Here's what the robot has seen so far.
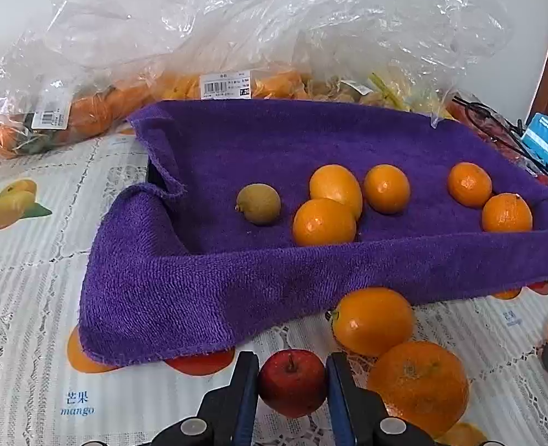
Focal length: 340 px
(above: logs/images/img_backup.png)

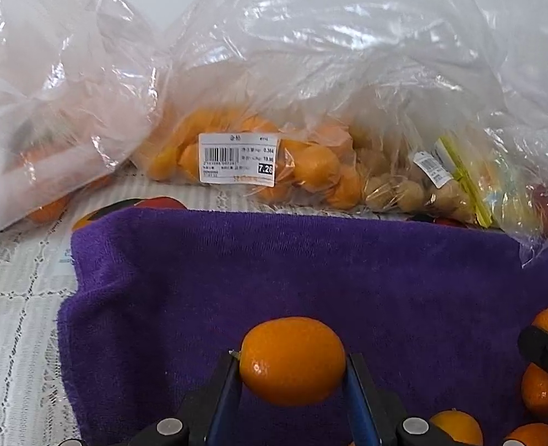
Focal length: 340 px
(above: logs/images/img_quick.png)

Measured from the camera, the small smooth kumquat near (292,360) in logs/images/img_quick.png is 9.7 cm away.
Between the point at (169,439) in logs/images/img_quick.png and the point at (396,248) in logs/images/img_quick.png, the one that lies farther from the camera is the point at (396,248) in logs/images/img_quick.png.
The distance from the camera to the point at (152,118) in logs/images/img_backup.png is 23.2 cm.
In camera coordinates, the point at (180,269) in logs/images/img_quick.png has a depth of 17.2 cm.
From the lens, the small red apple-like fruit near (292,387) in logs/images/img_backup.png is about 9.7 cm away.
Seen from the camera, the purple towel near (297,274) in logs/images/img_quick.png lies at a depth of 19.2 cm.
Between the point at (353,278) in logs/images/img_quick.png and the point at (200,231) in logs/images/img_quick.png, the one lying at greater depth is the point at (353,278) in logs/images/img_quick.png.
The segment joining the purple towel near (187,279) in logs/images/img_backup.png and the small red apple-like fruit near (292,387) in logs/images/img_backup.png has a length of 5.7 cm.
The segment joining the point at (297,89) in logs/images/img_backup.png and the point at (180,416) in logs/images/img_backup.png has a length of 34.8 cm.
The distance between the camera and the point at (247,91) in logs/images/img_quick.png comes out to 18.8 cm.
